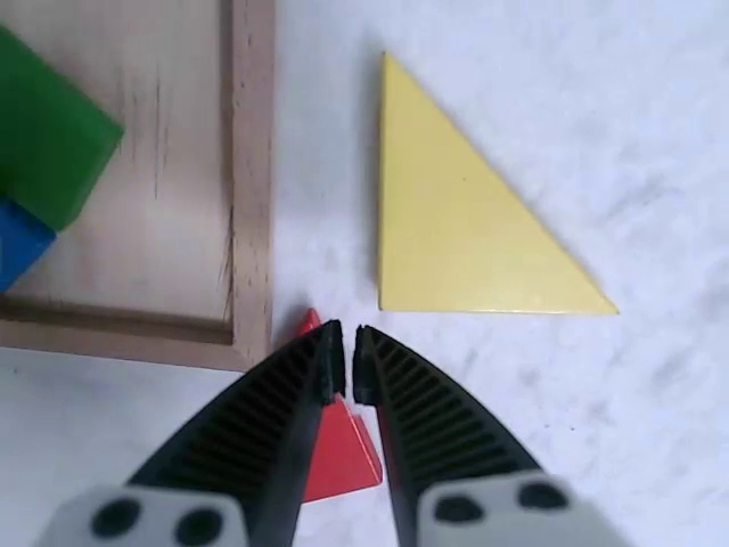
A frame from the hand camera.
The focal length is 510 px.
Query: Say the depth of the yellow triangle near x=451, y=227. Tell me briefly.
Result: The camera is 13.9 centimeters from the yellow triangle near x=451, y=227.
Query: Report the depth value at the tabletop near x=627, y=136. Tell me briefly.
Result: 13.8 centimeters.
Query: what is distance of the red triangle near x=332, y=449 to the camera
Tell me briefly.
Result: About 17.0 centimeters.
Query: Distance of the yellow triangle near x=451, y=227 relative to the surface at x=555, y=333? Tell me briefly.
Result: Somewhere around 5.2 centimeters.
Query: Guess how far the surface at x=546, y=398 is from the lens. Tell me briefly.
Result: I'd estimate 17.0 centimeters.
